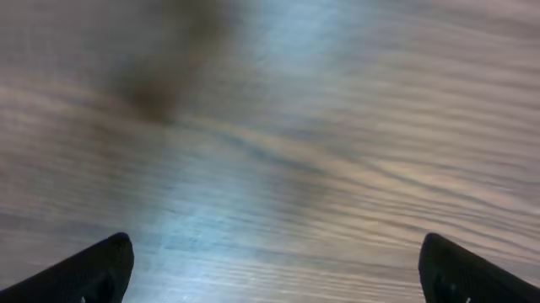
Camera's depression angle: 68 degrees
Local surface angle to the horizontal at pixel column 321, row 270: 0 degrees
